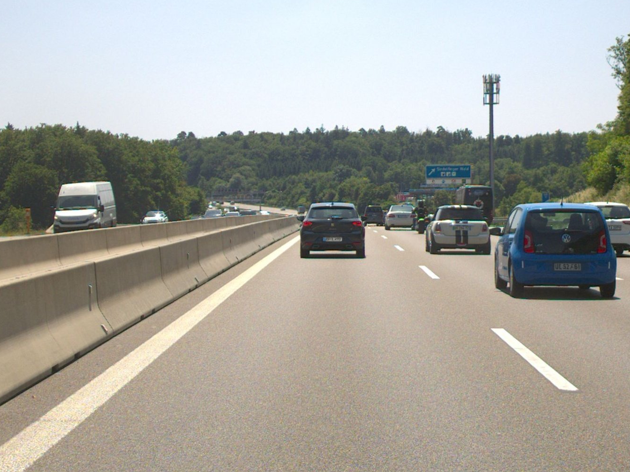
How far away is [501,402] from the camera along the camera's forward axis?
12145mm

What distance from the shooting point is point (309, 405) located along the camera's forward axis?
1196 cm

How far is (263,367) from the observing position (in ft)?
48.0

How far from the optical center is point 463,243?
43.8 meters

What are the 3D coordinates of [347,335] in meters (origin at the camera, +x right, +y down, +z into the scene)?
(0.37, 1.10, 17.99)

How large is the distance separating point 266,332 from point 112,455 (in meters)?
8.81

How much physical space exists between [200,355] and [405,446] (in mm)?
5936

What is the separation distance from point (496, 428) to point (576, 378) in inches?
120

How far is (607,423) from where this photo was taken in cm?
1094

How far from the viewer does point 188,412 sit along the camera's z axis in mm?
11706

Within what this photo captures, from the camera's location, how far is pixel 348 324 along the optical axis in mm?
19560

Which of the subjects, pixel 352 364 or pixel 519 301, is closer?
pixel 352 364

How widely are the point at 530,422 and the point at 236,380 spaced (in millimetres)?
3357

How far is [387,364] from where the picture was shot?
1483cm

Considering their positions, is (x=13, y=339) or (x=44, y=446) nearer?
(x=44, y=446)

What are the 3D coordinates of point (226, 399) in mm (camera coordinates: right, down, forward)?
(-664, 1226, 12252)

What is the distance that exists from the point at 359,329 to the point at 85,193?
56.7 m

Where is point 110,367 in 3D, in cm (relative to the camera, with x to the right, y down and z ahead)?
(-184, 118, 1463)

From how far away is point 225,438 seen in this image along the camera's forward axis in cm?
1033

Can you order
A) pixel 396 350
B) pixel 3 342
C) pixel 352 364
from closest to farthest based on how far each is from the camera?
pixel 3 342, pixel 352 364, pixel 396 350

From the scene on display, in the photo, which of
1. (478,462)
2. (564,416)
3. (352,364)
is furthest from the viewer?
(352,364)

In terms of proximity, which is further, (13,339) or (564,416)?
(13,339)

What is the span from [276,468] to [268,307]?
13270mm
